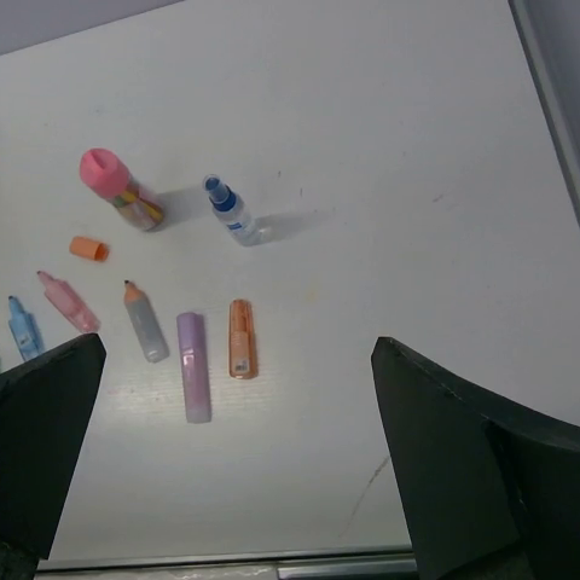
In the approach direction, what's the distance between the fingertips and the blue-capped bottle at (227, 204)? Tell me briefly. About 10.5 in along the axis.
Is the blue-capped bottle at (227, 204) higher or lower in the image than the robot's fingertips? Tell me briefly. The blue-capped bottle at (227, 204) is higher in the image.
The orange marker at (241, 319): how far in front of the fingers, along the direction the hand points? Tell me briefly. It's 8.7 in.
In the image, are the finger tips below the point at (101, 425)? No.
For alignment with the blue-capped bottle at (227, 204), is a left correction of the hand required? Yes
